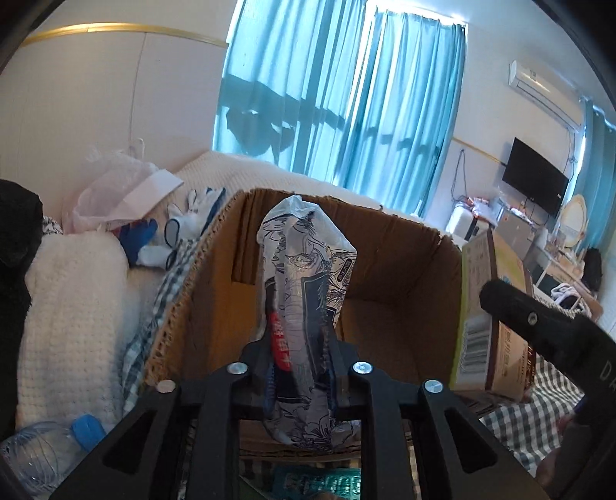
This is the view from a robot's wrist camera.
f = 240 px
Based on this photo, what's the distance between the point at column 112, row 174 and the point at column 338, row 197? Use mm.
About 498 mm.
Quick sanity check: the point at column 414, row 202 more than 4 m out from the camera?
No.
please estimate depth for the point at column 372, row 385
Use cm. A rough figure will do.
About 7 cm.
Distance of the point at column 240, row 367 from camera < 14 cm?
Yes.
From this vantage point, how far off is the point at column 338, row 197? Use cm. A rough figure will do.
About 54 cm.
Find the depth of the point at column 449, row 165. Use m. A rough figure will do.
About 1.61 m.
